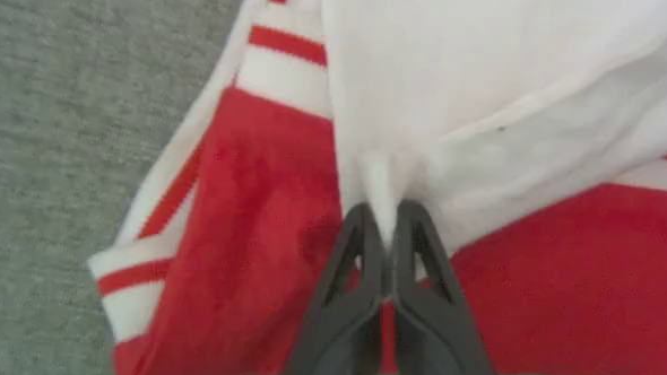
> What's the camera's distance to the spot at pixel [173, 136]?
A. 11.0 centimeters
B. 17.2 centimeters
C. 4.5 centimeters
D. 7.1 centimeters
A.
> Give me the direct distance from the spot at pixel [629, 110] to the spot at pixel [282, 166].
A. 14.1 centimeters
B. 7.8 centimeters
B.
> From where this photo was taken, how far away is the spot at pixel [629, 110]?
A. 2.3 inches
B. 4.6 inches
B.
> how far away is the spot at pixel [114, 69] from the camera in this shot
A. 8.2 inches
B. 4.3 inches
B.
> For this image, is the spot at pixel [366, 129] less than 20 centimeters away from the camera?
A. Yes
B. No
A.
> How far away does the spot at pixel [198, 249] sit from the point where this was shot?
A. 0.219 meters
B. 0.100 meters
B.
